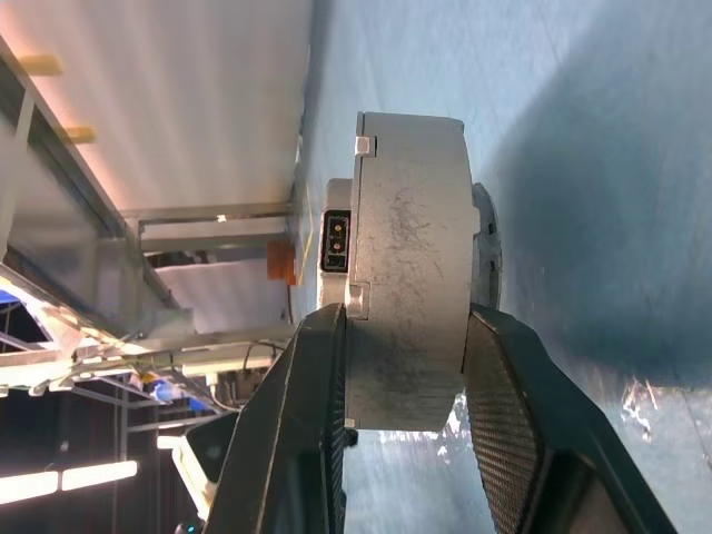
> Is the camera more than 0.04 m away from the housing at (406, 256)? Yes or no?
Yes
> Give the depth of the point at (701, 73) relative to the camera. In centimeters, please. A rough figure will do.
Somewhere near 9 cm.
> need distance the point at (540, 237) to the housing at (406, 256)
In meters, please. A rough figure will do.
I get 0.06 m.
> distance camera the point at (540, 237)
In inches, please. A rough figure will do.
Estimated at 5 in.
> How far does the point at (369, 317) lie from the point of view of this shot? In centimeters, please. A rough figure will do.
Depth: 9 cm.
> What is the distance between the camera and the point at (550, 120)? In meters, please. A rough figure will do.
That's 0.13 m.
